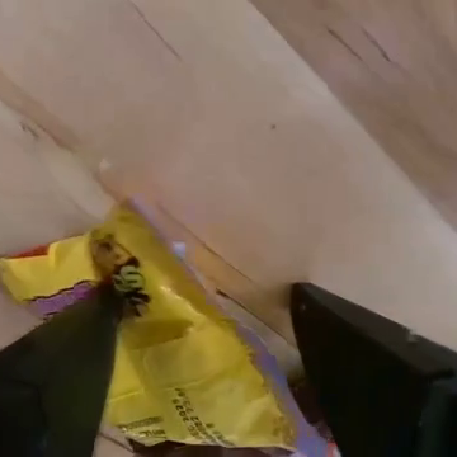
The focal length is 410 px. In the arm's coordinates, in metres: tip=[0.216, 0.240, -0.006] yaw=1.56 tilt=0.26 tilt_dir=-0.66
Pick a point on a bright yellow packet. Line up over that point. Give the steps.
Bright yellow packet: at (165, 349)
Going straight down, the gripper lands at: (212, 298)
Gap right in the image ≈ -0.009 m
Gap up in the image ≈ -0.001 m
Image right, in the arm's axes = (cos(yaw), sin(yaw)) = (cos(1.56), sin(1.56)) = (0.011, 1.000)
Image up, in the arm's axes = (-sin(yaw), cos(yaw)) = (-1.000, 0.011)
Move = gap right · image right + gap up · image up = -0.009 · (0.011, 1.000) + (-0.001) · (-1.000, 0.011) = (0.001, -0.009) m
Goal = tip + move = (0.216, 0.240) + (0.001, -0.009) = (0.217, 0.231) m
Length of the move = √(0.001² + (-0.009)²) = 0.009 m
Lined up before moving (within 0.02 m)? 0.009 < 0.02, so yes
